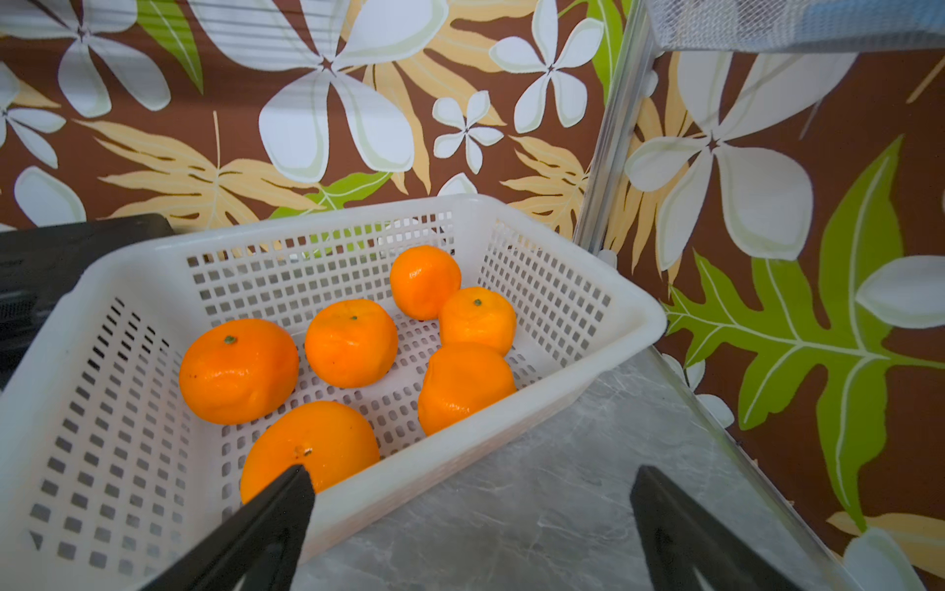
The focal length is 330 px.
Q: Would the hand remain short of the basket at (x=633, y=311) following a 10 cm forward move along its axis? Return a boolean.
A: True
Q: How far to the side of the end effector does the basket at (x=633, y=311) lie? [cm] Use signs: + is right.
A: 11.9
